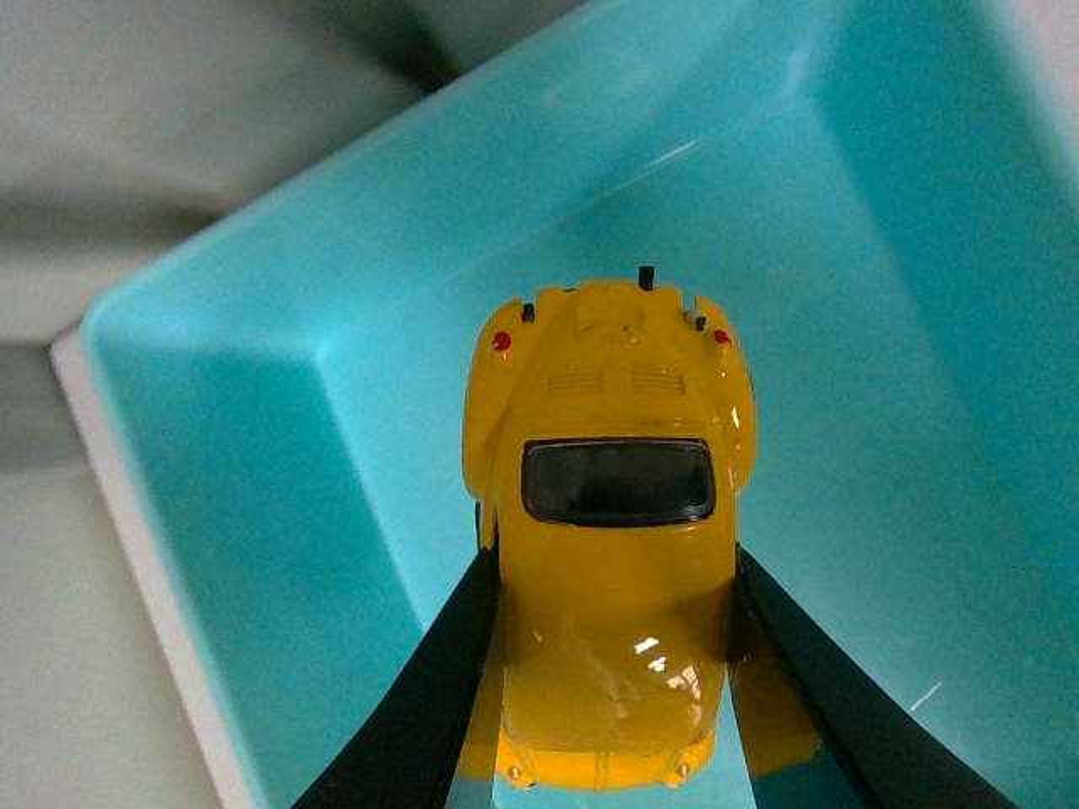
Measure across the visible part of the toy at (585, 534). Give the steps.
Physical size ≈ 3.4 cm
Opposite edges: (481, 533), (736, 536)
Size in pixels = √((736 − 481)² + (536 − 533)²) = 255 px
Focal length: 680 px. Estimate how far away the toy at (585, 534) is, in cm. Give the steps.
Distance from the camera = focal length × physical size / size in pixels = 680 × 3.4 / 255 = 9.1 cm
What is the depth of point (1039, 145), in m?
0.14
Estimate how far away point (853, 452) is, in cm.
24.2
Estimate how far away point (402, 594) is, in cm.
28.5
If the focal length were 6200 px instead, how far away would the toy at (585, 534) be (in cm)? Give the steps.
Distance from the camera = focal length × physical size / size in pixels = 6200 × 3.4 / 255 = 82.7 cm
